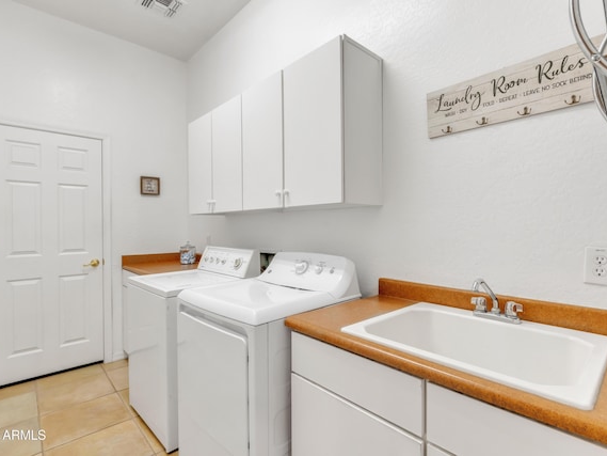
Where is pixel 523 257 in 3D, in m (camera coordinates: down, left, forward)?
(0.11, -0.84, 1.21)

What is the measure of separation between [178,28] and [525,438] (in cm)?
348

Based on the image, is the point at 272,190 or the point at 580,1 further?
the point at 272,190

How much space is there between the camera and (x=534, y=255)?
1.18 m

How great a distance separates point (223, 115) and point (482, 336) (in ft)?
6.59

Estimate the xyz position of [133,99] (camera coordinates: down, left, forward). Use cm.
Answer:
(-124, 164, 313)

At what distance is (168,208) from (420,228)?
2.68 meters

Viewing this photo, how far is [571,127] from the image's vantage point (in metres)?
1.09

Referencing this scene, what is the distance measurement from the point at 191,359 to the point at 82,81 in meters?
2.71

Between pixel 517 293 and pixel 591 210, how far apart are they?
0.38 metres

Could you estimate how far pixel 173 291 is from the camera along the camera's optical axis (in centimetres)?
172

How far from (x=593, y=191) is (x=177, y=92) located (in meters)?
3.56

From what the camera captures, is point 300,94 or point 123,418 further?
point 123,418

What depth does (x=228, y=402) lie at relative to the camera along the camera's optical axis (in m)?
1.29

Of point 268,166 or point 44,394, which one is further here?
point 44,394

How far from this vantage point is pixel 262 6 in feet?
7.91

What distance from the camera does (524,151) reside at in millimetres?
1200

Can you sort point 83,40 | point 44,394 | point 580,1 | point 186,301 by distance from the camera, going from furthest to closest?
point 83,40, point 44,394, point 186,301, point 580,1

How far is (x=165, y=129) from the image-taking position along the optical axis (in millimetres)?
3349

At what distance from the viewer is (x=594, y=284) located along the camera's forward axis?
41.6 inches

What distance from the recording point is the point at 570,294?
3.62 ft

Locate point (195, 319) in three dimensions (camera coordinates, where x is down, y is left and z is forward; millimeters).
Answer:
(419, 492, 1472)

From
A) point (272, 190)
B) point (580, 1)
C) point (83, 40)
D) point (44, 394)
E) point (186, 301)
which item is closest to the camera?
point (580, 1)
